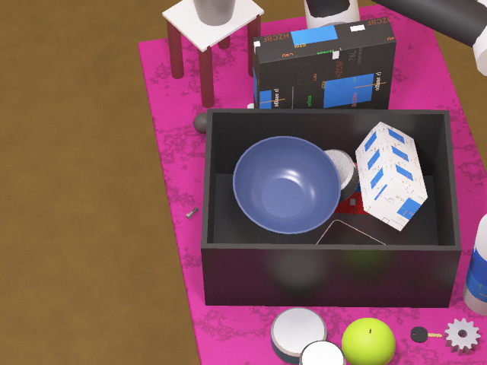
> what depth is the gear located at (x=463, y=331) at
1.98 m.
> Less than 4 m from the camera: is that where the can located at (x=296, y=332) is? Reply YES or NO.
YES.
> Of the bowl located at (x=286, y=185) and the point at (x=77, y=217), which one is farther from the camera?
The point at (x=77, y=217).
> Please verify whether the lens is less than 0.9 m from the key located at (x=421, y=334). Reply YES or NO.
NO.
